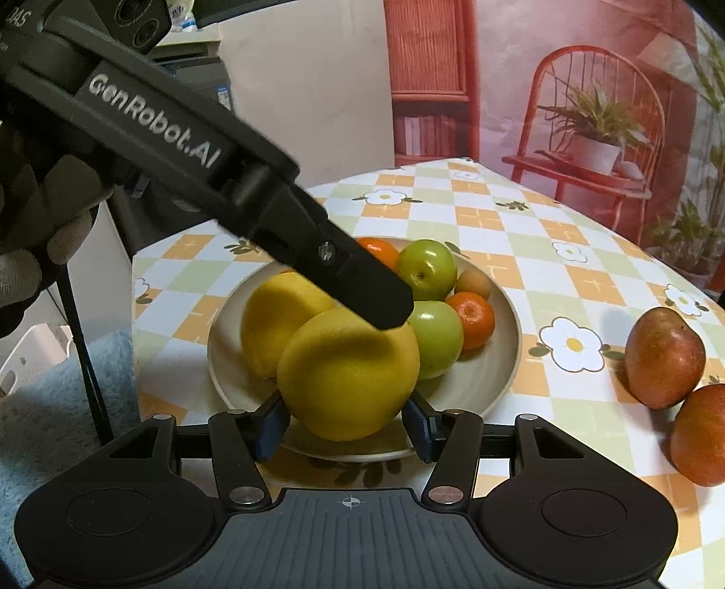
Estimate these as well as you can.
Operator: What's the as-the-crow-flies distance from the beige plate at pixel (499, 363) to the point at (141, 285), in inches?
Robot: about 13.5 inches
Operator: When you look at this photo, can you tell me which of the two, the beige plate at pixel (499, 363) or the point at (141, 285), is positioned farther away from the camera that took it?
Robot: the point at (141, 285)
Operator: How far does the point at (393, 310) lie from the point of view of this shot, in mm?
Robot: about 109 millimeters
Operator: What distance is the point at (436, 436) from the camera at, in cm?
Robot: about 9.4 centimeters
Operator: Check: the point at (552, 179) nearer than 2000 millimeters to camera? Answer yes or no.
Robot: yes
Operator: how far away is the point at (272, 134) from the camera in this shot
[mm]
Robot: about 1115 millimeters
